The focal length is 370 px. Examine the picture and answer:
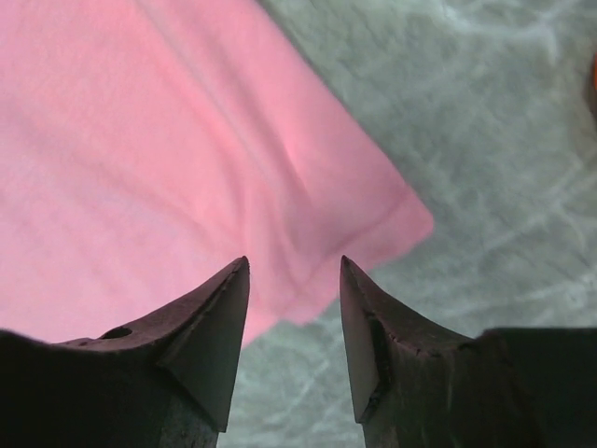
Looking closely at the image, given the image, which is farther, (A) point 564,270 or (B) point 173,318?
(A) point 564,270

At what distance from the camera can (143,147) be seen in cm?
16.4

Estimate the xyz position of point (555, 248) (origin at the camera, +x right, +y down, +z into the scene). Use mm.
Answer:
(155, 16, 225)

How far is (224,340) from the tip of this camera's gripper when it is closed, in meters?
0.048

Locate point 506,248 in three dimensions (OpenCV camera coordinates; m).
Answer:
(0.122, 0.016, 0.220)

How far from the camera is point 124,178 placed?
171mm

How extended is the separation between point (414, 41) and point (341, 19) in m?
0.033

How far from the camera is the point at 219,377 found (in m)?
0.102

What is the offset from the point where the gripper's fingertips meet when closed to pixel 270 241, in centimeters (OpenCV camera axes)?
(-1.4, -0.8, 5.0)

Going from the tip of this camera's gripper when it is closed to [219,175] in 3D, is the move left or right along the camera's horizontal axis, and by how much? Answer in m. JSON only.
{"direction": "left", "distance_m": 0.036}

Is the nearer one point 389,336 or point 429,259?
point 389,336

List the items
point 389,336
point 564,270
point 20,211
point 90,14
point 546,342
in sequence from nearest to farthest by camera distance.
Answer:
point 546,342, point 389,336, point 90,14, point 20,211, point 564,270

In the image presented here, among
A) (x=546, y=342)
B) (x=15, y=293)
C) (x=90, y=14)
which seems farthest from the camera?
(x=15, y=293)

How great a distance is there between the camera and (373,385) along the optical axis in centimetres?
7.5

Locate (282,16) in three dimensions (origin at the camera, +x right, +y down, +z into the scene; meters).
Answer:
(-0.009, -0.080, 0.142)

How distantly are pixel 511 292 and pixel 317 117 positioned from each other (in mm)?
179

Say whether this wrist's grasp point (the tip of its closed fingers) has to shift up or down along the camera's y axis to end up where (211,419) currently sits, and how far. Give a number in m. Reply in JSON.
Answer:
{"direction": "down", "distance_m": 0.032}

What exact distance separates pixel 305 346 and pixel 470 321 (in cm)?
11.6

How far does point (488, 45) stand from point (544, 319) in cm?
20.3

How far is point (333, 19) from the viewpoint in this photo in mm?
145

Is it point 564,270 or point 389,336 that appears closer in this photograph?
point 389,336

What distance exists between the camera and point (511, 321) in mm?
258

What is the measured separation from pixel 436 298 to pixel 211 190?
157 mm

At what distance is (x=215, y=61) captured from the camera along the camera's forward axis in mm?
148

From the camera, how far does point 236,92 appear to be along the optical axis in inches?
6.14

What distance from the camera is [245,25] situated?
14.3cm

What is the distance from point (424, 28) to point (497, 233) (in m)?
0.124
